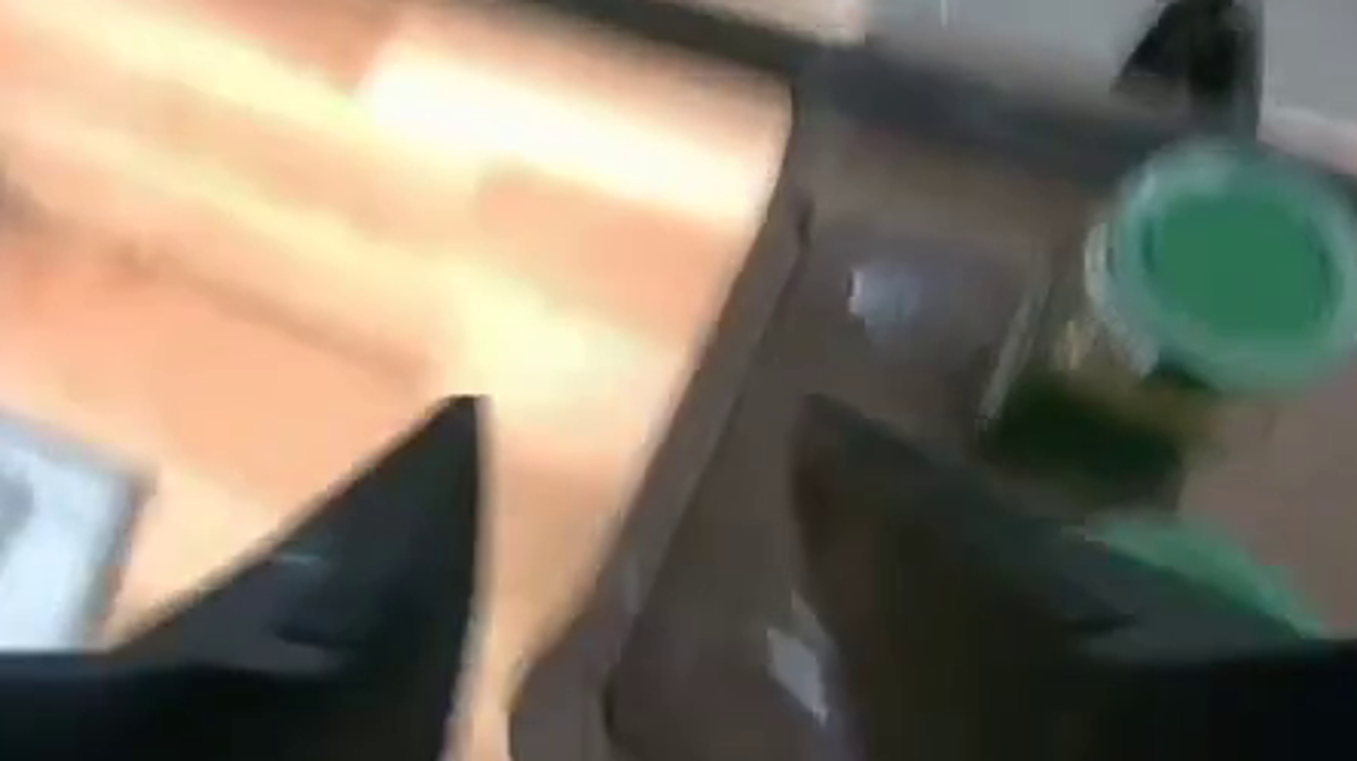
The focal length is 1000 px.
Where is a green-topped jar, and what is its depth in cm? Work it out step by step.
Position in the image: (1199, 310)
Edge pixels: (1097, 213), (1227, 421)
Size in pixels = sqrt((1227 - 1097)**2 + (421 - 213)**2) = 245 px
Actual size ~ 4.5 cm
Distance = focal length * actual size / size in pixels = 1000 * 4.5 / 245 = 18.4 cm
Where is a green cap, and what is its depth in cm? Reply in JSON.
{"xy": [1239, 252], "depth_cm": 17.8}
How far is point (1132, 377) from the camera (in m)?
0.188
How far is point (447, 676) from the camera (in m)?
0.086
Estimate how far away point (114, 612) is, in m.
0.285
